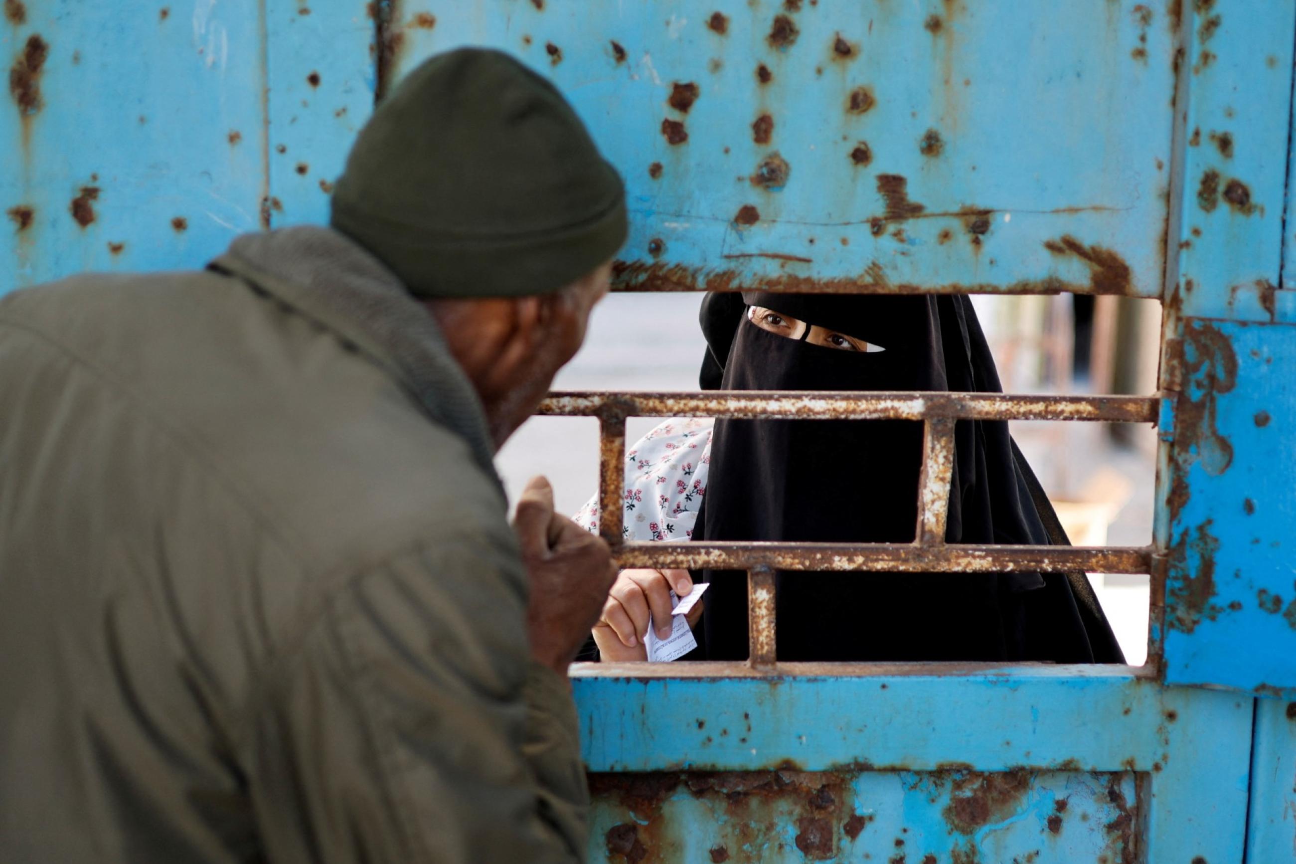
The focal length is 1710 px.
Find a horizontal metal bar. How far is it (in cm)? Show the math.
Pixel: (843, 406)
Edge pixels: (542, 406), (1159, 406)
Apparent size = 1159 - 542 = 617 px
Physical size ≈ 51.1 cm
Depth = focal length * physical size / apparent size = 1710 * 51.1 / 617 = 141.6 cm
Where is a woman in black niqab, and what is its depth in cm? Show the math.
Pixel: (876, 494)
Edge pixels: (713, 295), (1020, 661)
Apparent size = sqrt((1020 - 713)^2 + (661 - 295)^2) = 478 px
Physical size ≈ 49.5 cm
Depth = focal length * physical size / apparent size = 1710 * 49.5 / 478 = 177.1 cm
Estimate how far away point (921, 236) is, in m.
1.406
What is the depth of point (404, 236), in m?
1.138
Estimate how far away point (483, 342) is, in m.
1.180
